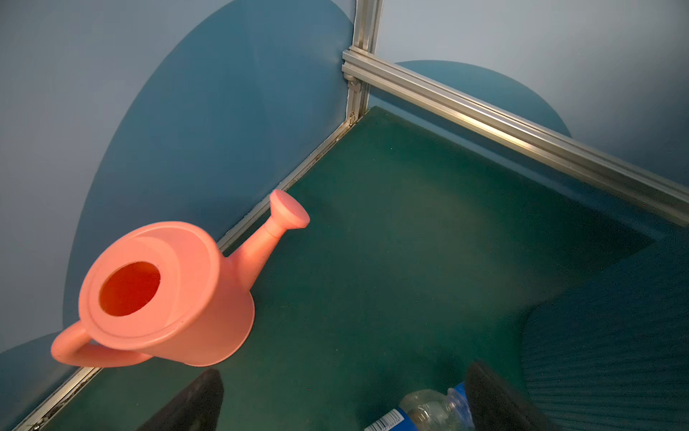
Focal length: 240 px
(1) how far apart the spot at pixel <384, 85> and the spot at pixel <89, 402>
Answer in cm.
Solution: Approx. 52.3 cm.
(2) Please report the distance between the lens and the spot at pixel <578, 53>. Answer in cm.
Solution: Approx. 29.2 cm.
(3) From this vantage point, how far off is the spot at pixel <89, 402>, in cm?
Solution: Approx. 23.2 cm.
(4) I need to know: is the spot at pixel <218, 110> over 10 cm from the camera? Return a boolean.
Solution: True
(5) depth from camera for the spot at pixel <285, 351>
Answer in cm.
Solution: Approx. 26.6 cm.
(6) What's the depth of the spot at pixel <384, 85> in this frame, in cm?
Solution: Approx. 40.3 cm.
